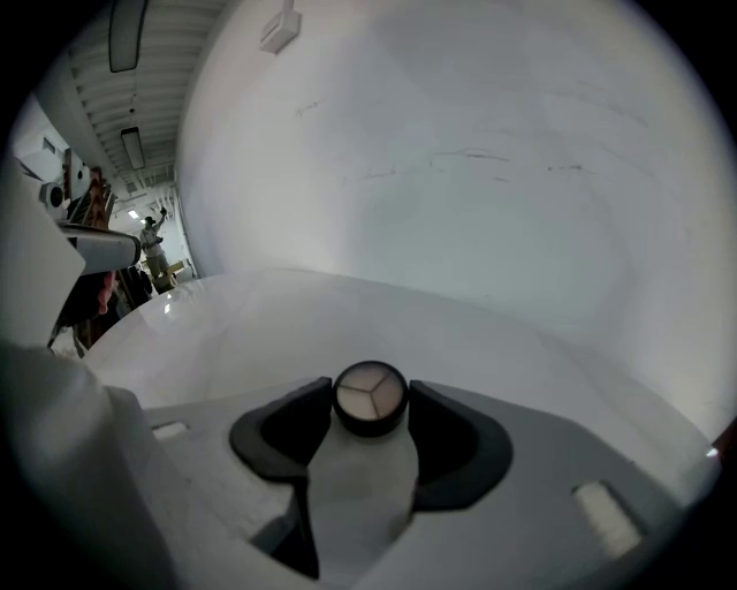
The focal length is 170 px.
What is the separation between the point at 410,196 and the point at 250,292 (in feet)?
1.075

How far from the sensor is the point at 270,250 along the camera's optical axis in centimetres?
44.2

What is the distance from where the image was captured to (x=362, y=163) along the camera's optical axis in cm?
20.8

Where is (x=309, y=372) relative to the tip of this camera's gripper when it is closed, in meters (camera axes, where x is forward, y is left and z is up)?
(0.036, 0.047, -0.016)

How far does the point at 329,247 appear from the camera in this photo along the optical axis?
12.18 inches

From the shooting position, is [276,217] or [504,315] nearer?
[504,315]

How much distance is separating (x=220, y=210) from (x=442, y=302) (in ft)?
3.068

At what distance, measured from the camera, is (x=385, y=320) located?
0.200 m

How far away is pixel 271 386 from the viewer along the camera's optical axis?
134 mm

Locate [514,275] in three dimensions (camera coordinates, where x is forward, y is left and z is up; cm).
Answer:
(16.7, -16.7, 2.2)

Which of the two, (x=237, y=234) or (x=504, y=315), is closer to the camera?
(x=504, y=315)

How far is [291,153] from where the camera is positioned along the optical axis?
0.261 m

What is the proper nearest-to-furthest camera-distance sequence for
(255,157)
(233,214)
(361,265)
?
(361,265), (255,157), (233,214)

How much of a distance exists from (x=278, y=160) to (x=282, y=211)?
0.367 feet

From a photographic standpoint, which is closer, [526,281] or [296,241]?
[526,281]

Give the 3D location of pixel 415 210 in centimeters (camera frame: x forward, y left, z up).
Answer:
(20.2, -5.7, 10.7)

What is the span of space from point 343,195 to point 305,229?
0.121 metres

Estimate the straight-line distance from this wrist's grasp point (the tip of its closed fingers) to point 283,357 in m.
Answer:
0.096

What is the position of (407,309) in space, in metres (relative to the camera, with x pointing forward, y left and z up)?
(0.216, -0.047, -0.018)

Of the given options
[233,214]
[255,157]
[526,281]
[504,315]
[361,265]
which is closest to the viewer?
[526,281]

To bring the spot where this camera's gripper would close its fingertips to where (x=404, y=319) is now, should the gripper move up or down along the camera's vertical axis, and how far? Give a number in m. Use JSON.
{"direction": "up", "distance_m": 0.024}

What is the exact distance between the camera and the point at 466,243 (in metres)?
0.185

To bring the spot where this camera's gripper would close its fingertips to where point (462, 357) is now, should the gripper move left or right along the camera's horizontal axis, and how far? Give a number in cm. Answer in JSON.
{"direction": "right", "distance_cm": 9.2}

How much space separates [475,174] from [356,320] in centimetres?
21.3

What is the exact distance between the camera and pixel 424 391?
0.081m

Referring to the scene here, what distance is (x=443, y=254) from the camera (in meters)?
0.206

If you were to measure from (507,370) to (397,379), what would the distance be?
0.106 m
